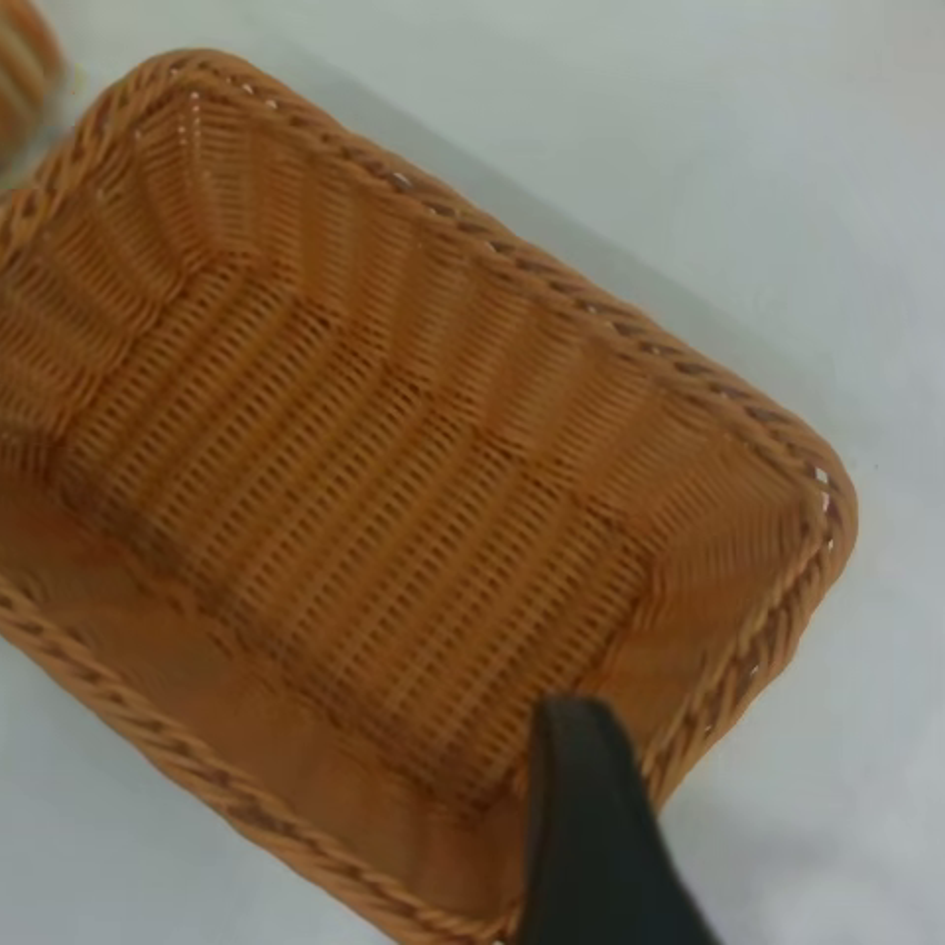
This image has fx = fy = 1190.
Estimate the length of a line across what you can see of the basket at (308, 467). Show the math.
Real size ≈ 20.4 cm
Edge pixels: (140, 746), (524, 245)
Apparent size = sqrt((524 - 140)^2 + (746 - 245)^2) = 631 px
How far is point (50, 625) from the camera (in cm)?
37.4
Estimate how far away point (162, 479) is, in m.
0.466
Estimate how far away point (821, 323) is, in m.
0.471
